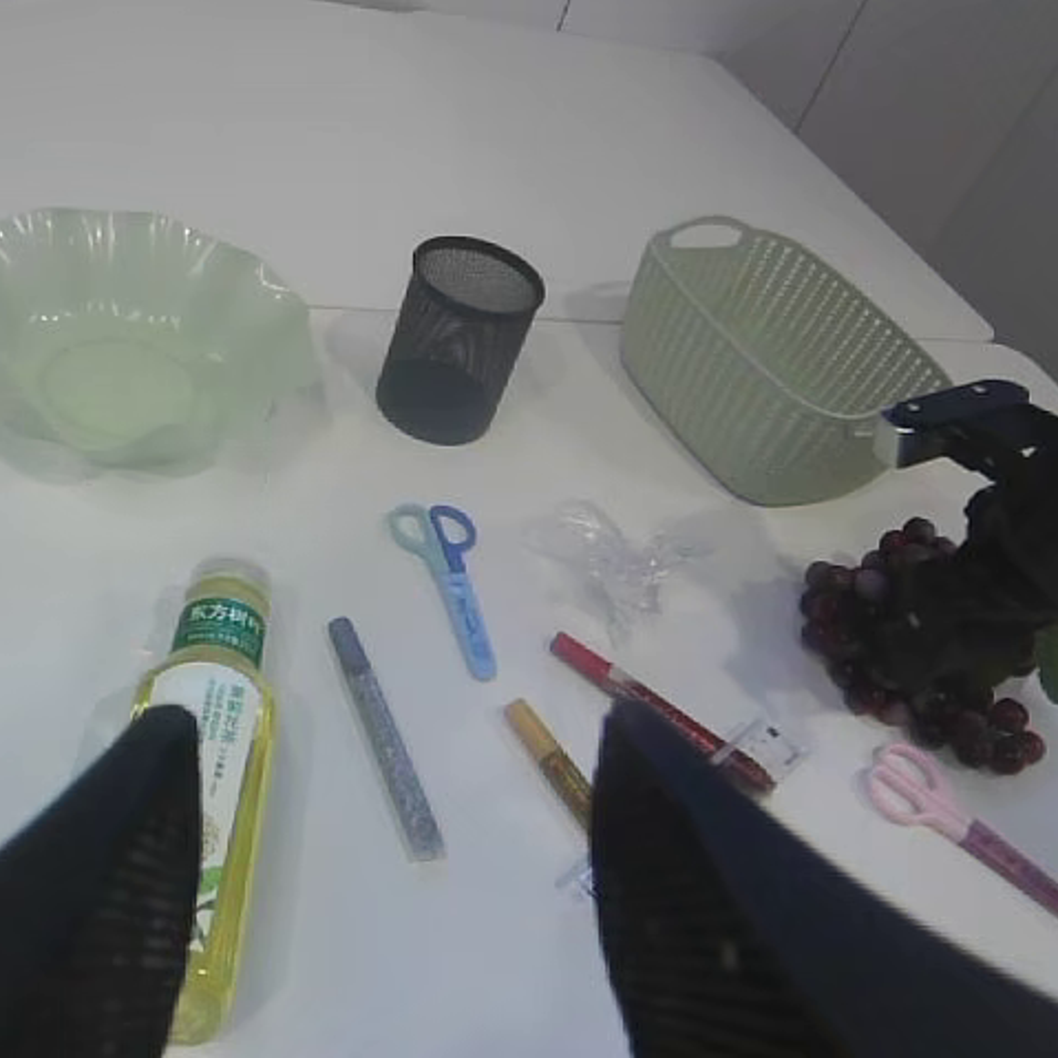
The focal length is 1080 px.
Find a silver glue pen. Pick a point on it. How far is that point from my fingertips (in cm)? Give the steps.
Where the fingertips would meet: pixel (400, 777), depth ~ 12.0 cm
Silver glue pen: pixel (376, 707), depth ~ 51.8 cm
Ahead = object depth - fingertip depth = 51.8 - 12.0 = 39.8 cm
Right of the fingertips ~ -0.4 cm
Down from the fingertips ~ 7.2 cm
Straight-line distance = sqrt(ahead**2 + right**2 + down**2) = sqrt(39.8**2 + (-0.4)**2 + 7.2**2) = 40.4 cm
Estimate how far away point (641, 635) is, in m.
0.610
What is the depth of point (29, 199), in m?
0.772
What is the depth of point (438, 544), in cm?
61.3
